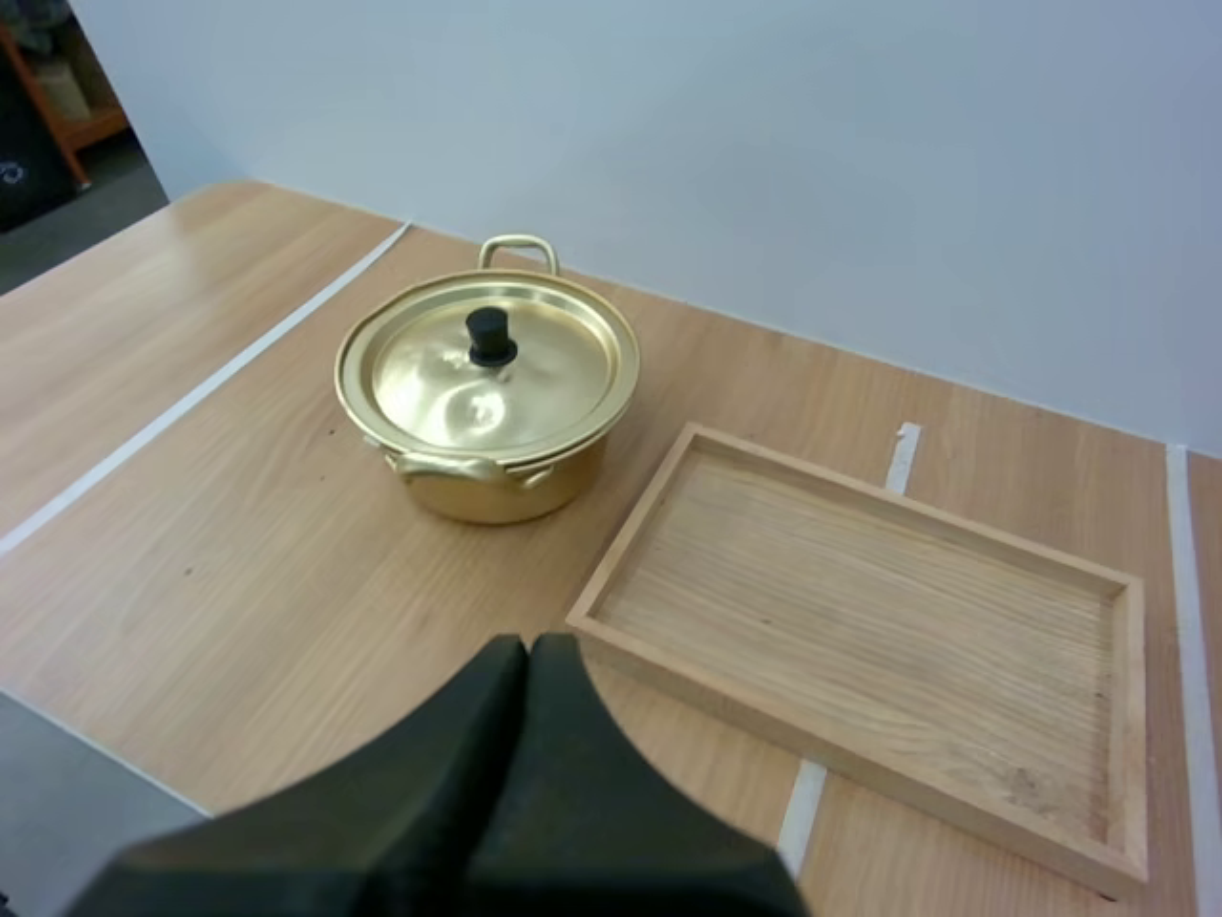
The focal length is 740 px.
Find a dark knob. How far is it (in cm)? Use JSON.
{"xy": [493, 348], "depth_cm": 40.6}
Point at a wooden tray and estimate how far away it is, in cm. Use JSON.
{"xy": [930, 654], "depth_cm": 37.1}
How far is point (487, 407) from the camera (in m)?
0.392
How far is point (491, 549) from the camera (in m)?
0.420
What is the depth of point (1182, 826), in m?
0.325
